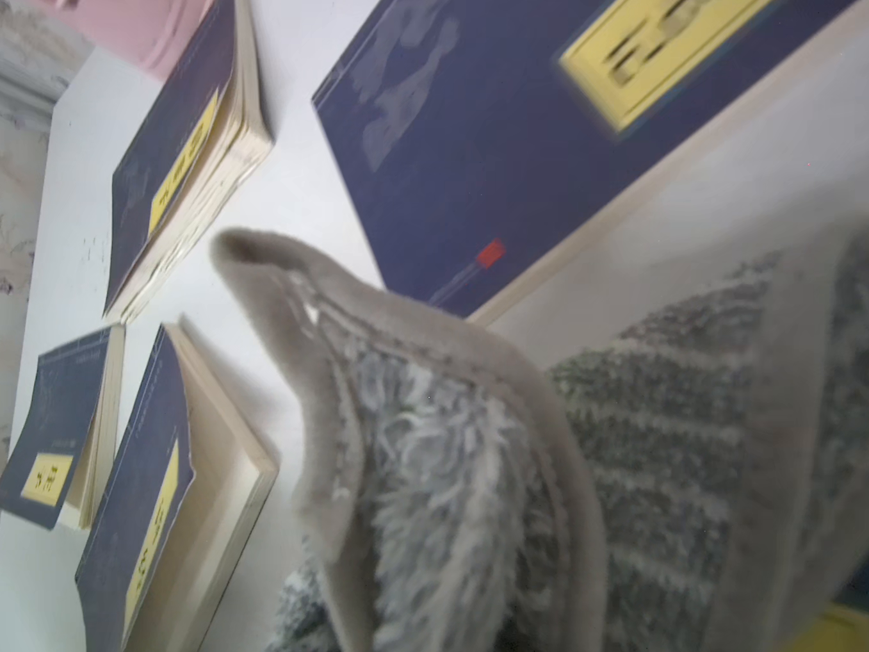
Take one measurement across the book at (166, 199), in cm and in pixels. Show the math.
Physical size ≈ 17.7 cm
Opposite edges: (105, 301), (256, 51)
Apparent size = sqrt((256 - 105)^2 + (301 - 51)^2) = 292 px
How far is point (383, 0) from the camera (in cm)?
16.2
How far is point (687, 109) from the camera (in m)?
0.095
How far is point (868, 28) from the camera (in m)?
0.083
